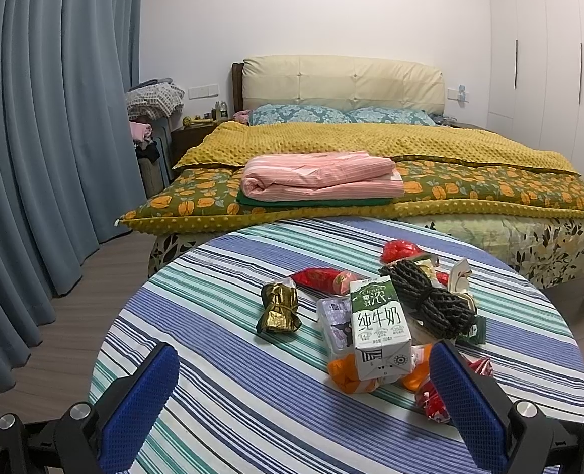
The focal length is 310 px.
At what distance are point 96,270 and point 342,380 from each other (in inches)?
60.86

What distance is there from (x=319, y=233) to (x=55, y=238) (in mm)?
1273

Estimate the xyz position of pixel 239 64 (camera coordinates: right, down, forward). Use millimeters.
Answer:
(-430, -1389, 2179)

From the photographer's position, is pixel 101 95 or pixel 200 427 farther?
pixel 101 95

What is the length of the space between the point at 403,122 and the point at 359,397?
2060mm

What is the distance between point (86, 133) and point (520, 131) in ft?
10.594

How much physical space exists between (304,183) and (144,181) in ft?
5.816

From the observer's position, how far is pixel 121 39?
5.817ft

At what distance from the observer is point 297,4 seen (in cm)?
202.4

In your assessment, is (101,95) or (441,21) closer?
(101,95)

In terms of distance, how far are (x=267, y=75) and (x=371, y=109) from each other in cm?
83.2

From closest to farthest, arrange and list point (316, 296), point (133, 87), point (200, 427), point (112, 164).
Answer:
point (200, 427), point (316, 296), point (112, 164), point (133, 87)

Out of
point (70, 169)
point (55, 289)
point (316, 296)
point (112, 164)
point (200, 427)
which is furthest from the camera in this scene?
point (112, 164)

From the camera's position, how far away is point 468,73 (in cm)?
230.0

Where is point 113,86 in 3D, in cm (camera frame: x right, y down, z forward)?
(-106.8, -92.2, 147.0)

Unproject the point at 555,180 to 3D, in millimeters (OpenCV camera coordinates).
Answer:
(1102, -271, 936)

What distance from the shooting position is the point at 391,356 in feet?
0.751

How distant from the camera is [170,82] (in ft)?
7.290

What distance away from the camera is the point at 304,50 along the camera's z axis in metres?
2.214

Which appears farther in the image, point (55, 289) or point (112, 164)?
point (112, 164)

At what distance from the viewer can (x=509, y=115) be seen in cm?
217.8

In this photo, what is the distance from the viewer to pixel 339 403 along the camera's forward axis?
0.892 ft

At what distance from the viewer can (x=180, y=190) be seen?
71.4cm
